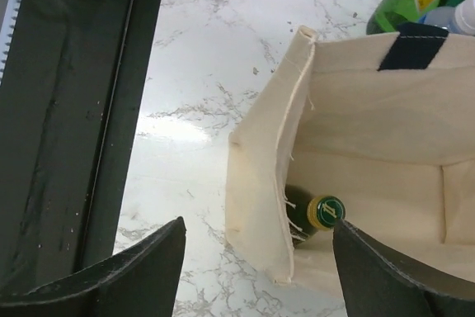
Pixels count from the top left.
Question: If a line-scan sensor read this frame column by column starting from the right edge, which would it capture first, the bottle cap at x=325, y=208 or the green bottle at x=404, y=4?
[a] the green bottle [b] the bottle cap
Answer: [a] the green bottle

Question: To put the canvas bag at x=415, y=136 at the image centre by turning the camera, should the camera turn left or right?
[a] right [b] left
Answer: [a] right

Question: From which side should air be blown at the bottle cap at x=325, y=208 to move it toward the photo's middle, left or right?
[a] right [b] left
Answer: [a] right

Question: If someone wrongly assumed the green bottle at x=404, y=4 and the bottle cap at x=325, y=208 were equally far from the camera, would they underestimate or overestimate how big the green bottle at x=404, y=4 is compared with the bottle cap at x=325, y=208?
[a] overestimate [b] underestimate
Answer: [b] underestimate

